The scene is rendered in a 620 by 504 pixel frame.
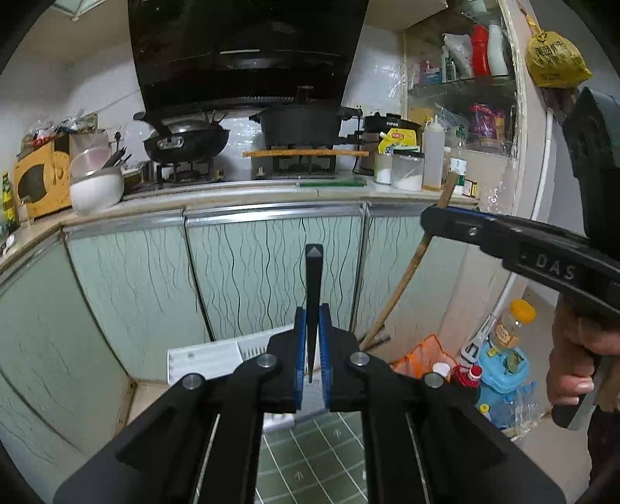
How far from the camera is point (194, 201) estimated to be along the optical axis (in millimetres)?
507

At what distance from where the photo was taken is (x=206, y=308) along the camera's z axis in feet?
2.06

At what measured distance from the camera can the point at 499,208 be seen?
0.55 metres

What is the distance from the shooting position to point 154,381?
730 mm

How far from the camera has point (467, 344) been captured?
72.6cm

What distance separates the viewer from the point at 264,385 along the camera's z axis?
68 millimetres

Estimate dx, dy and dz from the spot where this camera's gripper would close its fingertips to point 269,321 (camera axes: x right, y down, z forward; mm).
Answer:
(-118, 158, 559)

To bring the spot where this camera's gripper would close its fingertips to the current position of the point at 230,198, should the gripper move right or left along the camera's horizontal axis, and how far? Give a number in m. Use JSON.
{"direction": "left", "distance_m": 0.184}

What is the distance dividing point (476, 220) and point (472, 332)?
85.3 centimetres

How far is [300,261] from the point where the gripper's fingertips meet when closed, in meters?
0.49

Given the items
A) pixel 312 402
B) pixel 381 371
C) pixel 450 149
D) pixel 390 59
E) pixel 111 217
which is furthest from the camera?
pixel 390 59

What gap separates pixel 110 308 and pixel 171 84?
0.89 m

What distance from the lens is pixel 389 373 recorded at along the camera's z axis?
6.8 cm

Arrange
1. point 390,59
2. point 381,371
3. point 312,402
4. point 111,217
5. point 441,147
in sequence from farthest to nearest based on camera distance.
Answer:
point 390,59 → point 441,147 → point 111,217 → point 312,402 → point 381,371

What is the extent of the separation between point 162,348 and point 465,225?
2.858 feet

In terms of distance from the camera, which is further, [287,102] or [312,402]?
[287,102]

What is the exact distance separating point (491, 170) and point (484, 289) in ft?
1.33

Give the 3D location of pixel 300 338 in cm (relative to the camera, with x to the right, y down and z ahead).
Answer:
(-0.4, 3.3, 9.2)

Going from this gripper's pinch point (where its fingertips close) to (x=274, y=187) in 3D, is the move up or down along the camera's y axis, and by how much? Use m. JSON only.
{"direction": "up", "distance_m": 0.211}

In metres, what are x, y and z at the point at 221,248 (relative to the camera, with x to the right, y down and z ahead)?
(-0.218, -0.020, 0.565)

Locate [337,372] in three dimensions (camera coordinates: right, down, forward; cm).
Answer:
(1.0, 3.9, 7.3)

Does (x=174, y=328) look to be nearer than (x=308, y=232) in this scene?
No

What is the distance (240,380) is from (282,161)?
84.3 cm

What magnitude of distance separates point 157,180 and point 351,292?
2.650ft

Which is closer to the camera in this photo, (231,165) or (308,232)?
(308,232)

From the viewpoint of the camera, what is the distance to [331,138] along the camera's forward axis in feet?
2.41

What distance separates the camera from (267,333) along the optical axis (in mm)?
335
